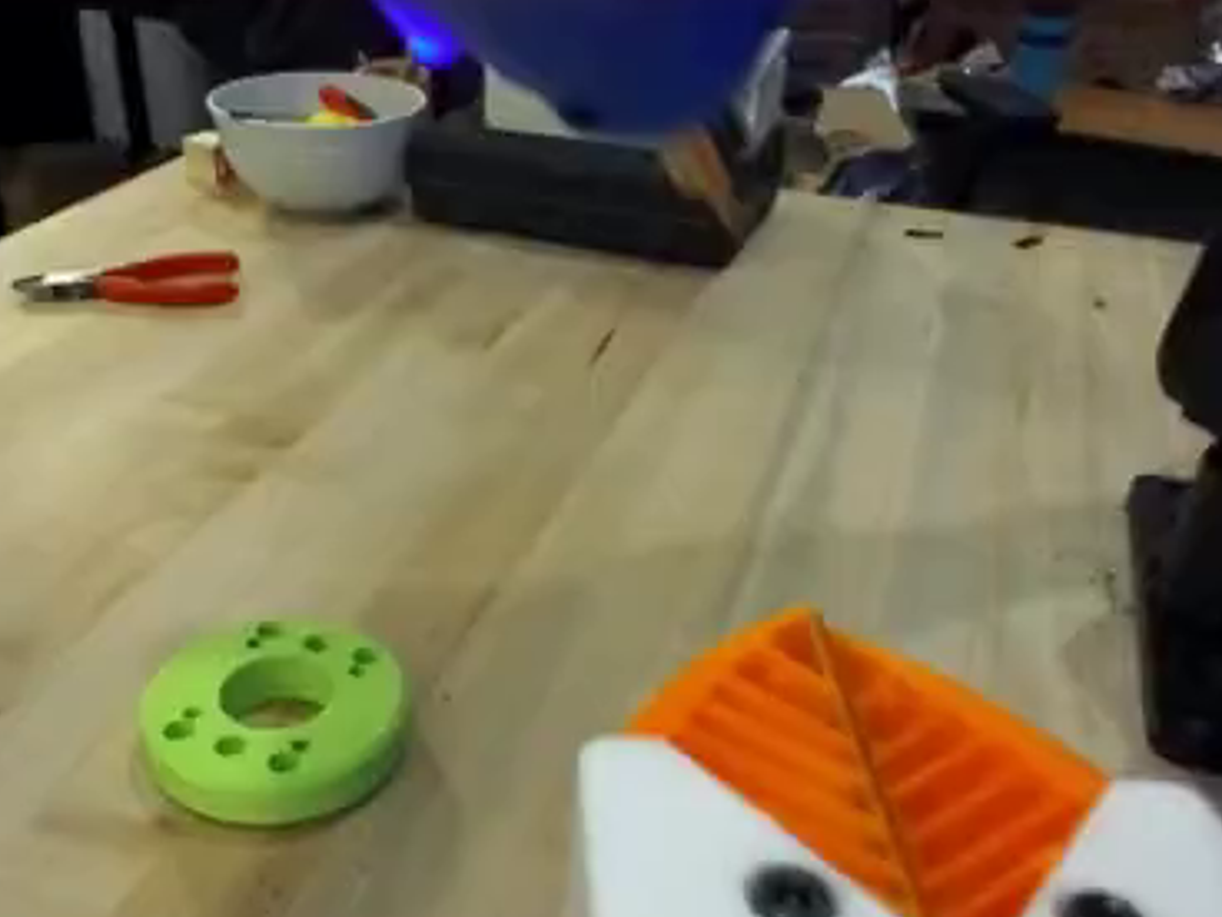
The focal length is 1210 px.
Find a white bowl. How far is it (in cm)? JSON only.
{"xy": [320, 167], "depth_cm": 80.6}
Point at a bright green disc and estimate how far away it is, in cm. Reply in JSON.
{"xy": [277, 709], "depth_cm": 42.0}
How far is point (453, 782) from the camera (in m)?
0.40
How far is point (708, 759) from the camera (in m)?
0.14
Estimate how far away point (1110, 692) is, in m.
0.45
